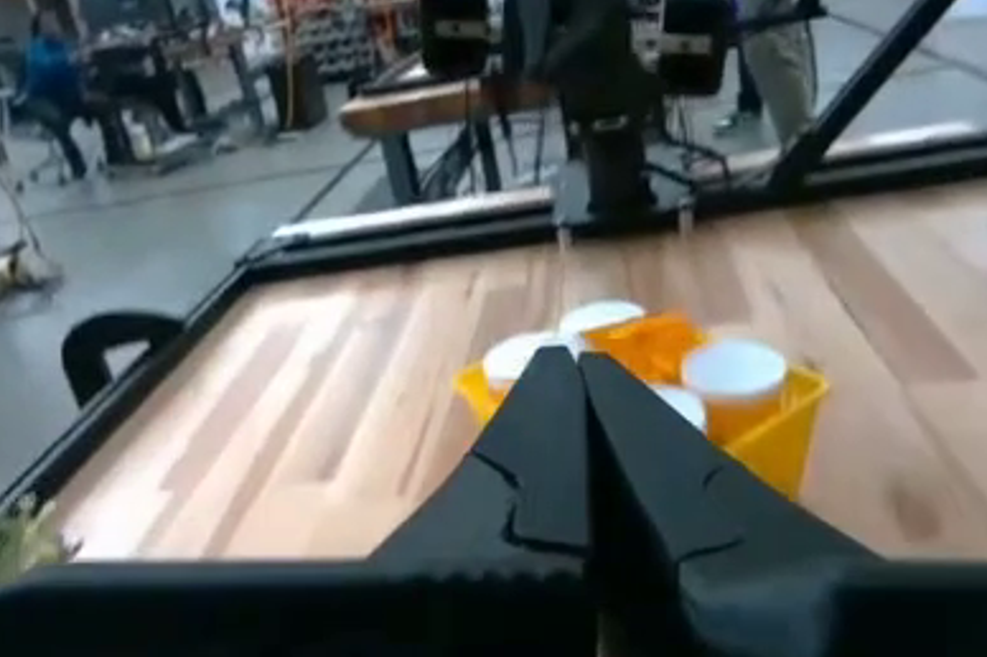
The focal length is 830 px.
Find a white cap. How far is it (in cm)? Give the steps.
Location: (733, 370)
Edges: (683, 370), (787, 370)
Size in the image = 787 - 683 = 104 px
Real size ≈ 4.4 cm
Distance = focal length · real size / size in the image = 830 · 4.4 / 104 = 35.1 cm
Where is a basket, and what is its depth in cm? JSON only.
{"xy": [647, 345], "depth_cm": 39.7}
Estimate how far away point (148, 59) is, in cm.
484.6
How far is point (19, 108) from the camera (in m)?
4.753
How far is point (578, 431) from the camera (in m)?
0.081
